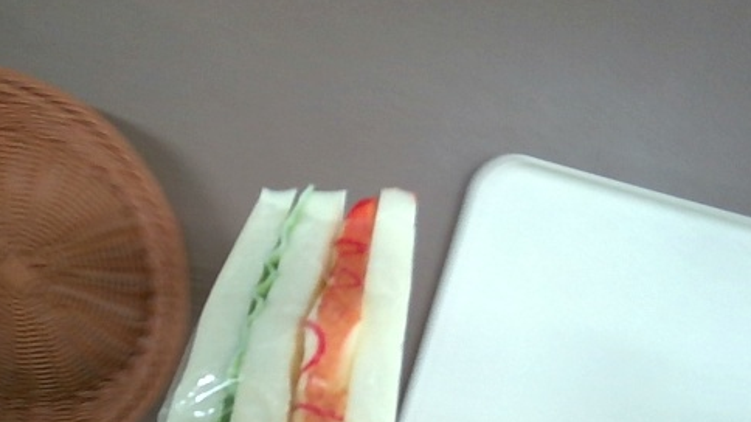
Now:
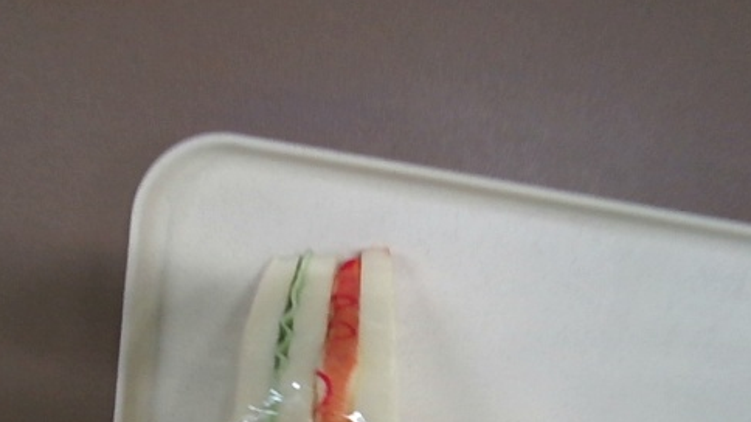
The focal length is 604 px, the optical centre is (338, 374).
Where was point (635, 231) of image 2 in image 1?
[716, 227]
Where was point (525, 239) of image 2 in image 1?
[661, 225]
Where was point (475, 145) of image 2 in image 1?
[645, 176]
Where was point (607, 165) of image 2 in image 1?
[708, 192]
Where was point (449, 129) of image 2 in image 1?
[633, 167]
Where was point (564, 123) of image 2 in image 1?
[690, 170]
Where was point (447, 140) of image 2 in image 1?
[632, 172]
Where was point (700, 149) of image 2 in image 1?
out of view
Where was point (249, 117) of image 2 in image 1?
[537, 151]
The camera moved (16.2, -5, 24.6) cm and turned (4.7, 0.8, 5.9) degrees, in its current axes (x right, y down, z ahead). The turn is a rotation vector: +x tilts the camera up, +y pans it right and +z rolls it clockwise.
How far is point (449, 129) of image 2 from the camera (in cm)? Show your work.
Match in image 1: (633, 167)
Lens distortion: small
Without the rotation = (633, 167) rotated by (-4.7, -0.8, -5.9) degrees = (596, 194)
Disparity in x = 596 - 449 = 147 px
Pixels from centre = 596 - 338 = 258 px
Depth = (focal length · move right - pixels from centre · move ahead) / disparity = (604 · 16.2 - 258 · 24.6) / 147 = (9784.8 - 6346.8) / 147 = 3438 / 147 = 23.4 cm
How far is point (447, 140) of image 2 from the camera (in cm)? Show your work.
Match in image 1: (632, 172)
Lens distortion: small
Without the rotation = (632, 172) rotated by (-4.7, -0.8, -5.9) degrees = (595, 199)
Disparity in x = 595 - 447 = 148 px
Pixels from centre = 595 - 338 = 257 px
Depth = (focal length · move right - pixels from centre · move ahead) / disparity = (604 · 16.2 - 257 · 24.6) / 148 = (9784.8 - 6322.2) / 148 = 3462.6 / 148 = 23.4 cm
